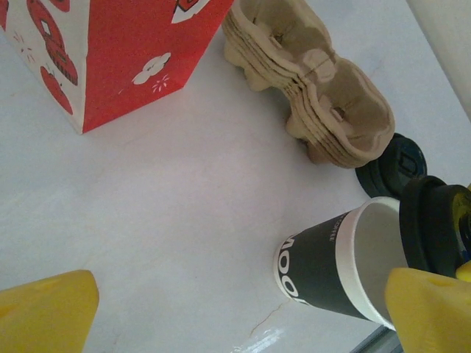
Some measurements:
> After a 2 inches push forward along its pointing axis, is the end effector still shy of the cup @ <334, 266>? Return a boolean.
True
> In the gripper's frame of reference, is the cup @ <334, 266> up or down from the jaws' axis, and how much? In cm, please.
Down 6 centimetres.
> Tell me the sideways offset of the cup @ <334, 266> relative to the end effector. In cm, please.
Right 6 centimetres.
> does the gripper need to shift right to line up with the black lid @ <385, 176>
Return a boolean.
True
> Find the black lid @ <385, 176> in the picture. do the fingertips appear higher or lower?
Lower.
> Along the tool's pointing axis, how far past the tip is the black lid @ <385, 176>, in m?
Around 0.24 metres.
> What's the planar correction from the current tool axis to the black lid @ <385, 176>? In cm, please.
Right 17 centimetres, then down 8 centimetres.
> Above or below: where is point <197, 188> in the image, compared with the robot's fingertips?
Above.
